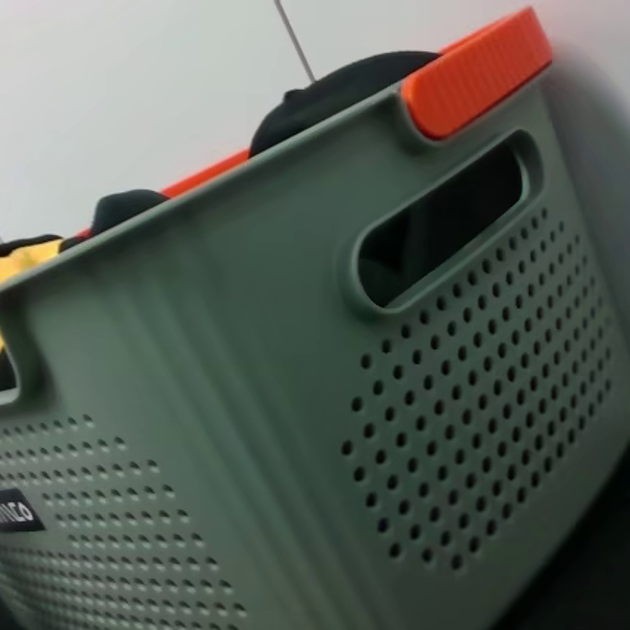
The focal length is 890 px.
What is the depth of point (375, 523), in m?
0.299
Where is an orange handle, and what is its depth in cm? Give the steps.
Position in the image: (480, 69)
Edge pixels: (458, 43), (497, 102)
Size in the image = sqrt((497 - 458)^2 + (102 - 43)^2) = 71 px
Physical size: about 2.5 cm
Depth = focal length * physical size / size in the image = 890 * 2.5 / 71 = 31.3 cm
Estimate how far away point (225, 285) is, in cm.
26.1
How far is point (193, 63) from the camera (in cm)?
54.0
